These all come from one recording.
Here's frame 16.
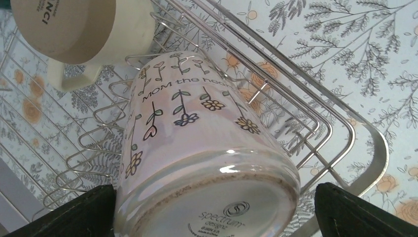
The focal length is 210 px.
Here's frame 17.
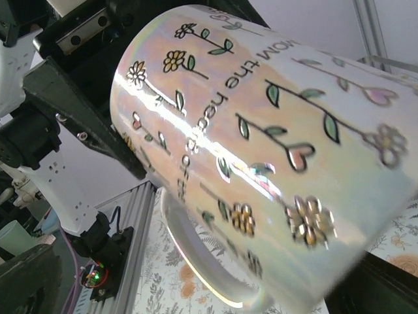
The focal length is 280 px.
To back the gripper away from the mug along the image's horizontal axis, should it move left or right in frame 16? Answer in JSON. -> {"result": "right"}
